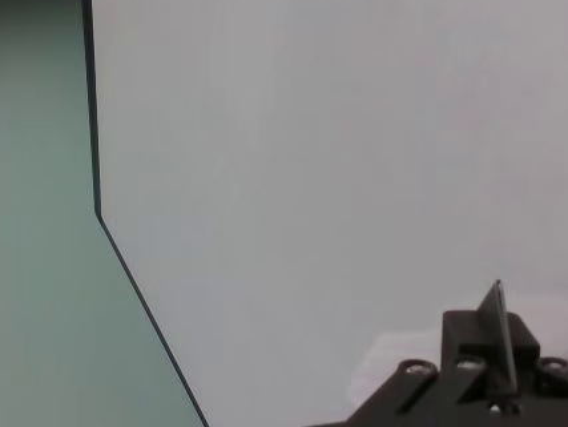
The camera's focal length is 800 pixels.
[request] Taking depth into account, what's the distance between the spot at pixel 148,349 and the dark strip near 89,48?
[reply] Looks like 100.9 cm.
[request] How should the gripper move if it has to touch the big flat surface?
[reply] Slowly and gently, without scraping it
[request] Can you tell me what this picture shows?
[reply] A large, plain pale grey surface with a dark, angled edge fills most of the view, with a greenish area on the left and part of a black gripper at the bottom right.
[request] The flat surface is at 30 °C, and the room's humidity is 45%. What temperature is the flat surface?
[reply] 30 °C
